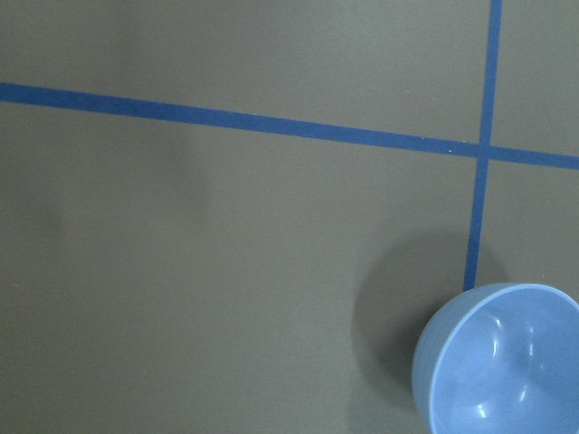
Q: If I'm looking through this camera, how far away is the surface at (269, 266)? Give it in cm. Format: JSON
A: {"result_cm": 27.4}
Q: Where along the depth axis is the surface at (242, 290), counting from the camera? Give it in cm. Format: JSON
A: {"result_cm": 27.2}
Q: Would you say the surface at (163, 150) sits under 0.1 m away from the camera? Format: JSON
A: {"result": false}
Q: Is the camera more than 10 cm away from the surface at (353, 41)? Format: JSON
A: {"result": true}
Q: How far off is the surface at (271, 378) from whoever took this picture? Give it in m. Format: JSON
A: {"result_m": 0.282}
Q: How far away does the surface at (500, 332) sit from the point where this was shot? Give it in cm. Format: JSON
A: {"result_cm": 30.6}
